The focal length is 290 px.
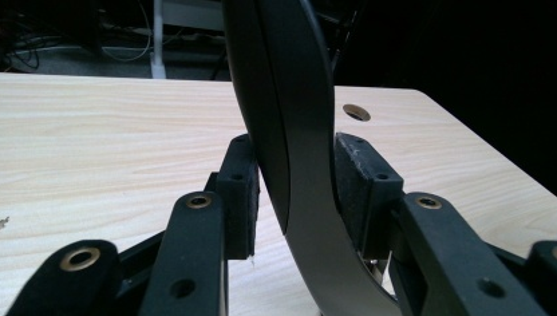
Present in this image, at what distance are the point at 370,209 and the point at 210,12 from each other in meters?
1.62

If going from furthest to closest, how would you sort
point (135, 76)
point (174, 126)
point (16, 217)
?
point (135, 76) → point (174, 126) → point (16, 217)

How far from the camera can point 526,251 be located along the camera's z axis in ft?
1.14

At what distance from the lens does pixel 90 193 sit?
0.820 feet

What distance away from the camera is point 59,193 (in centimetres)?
24.2

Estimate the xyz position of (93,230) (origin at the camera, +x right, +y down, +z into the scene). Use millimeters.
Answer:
(-146, 58, 227)

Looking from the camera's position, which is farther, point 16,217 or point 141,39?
point 141,39

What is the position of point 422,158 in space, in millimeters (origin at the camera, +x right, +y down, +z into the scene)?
(218, 1, 440)

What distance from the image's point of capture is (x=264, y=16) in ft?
0.22

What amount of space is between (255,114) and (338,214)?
3.9cm

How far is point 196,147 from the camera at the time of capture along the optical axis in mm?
326

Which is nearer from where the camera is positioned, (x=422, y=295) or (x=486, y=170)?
(x=422, y=295)

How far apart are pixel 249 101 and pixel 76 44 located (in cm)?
166.0

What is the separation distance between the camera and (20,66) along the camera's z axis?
4.172 feet

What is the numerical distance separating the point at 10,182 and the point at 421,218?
1.002 ft

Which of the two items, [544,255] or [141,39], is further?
[141,39]

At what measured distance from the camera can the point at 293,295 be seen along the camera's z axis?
233 mm

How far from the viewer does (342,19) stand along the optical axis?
1.27m

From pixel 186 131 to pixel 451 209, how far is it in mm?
312

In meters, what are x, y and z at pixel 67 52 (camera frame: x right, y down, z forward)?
(-1.072, -0.535, 1.460)

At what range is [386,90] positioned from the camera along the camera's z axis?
60.1 centimetres

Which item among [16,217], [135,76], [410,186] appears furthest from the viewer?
[135,76]

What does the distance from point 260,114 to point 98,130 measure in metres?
0.29
